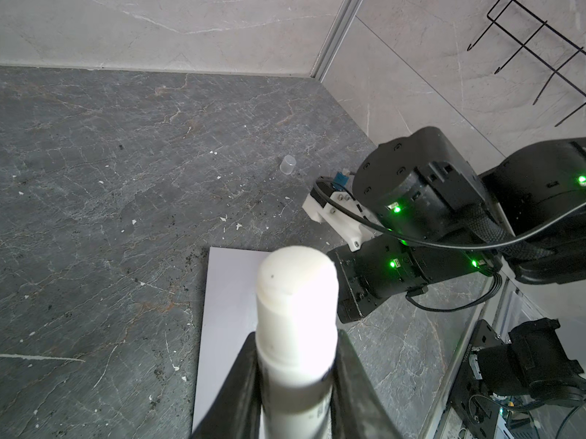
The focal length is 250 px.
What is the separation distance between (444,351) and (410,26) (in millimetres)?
688

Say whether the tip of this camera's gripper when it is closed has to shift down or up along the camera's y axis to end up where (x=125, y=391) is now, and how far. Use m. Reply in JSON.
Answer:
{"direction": "down", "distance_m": 0.102}

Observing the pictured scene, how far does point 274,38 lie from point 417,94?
1.310ft

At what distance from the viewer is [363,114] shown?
0.752 meters

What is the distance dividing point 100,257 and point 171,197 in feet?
0.359

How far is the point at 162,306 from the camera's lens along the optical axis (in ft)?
0.928

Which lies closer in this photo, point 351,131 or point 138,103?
point 138,103

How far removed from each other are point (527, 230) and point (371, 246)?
11.7cm

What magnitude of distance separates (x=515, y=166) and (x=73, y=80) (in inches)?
22.69

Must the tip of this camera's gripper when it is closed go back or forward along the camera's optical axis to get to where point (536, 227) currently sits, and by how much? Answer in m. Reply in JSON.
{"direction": "forward", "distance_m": 0.055}

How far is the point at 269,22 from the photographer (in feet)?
1.872

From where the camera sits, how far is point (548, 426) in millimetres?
416

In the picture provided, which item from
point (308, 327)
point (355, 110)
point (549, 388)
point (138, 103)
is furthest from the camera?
point (355, 110)

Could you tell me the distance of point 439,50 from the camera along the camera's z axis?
0.565m

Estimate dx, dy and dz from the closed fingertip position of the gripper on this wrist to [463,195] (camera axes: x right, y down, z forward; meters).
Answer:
(0.113, -0.062, 0.065)

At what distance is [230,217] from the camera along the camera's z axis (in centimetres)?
37.7

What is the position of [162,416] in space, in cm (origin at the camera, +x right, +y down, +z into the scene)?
(-12.1, 17.1, 24.0)

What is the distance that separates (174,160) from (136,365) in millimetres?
264

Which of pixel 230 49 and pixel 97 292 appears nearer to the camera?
pixel 97 292

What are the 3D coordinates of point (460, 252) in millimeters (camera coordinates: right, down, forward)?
(131, 23, 191)

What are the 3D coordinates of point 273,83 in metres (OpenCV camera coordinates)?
(-0.051, -0.340, 0.638)

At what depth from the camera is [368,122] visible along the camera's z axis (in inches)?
29.54

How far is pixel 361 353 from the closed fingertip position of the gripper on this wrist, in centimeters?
30.2

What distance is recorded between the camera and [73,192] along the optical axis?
0.305 meters

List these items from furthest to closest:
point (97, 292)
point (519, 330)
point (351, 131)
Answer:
point (351, 131)
point (519, 330)
point (97, 292)

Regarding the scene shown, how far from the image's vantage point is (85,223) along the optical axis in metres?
0.293

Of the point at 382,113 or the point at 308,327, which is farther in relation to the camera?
the point at 382,113
